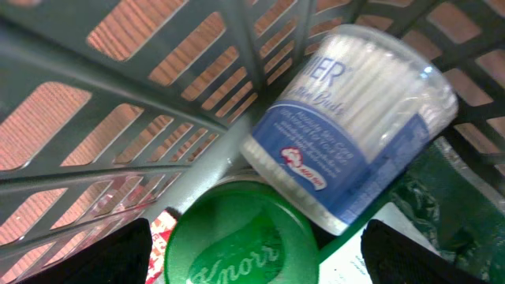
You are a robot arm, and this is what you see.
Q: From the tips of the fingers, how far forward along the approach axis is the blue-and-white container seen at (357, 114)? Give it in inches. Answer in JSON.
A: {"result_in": 1.4}
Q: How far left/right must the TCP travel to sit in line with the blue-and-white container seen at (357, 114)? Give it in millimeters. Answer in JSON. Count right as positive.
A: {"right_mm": 46}
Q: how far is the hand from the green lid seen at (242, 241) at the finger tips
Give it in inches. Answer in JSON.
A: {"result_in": 0.5}
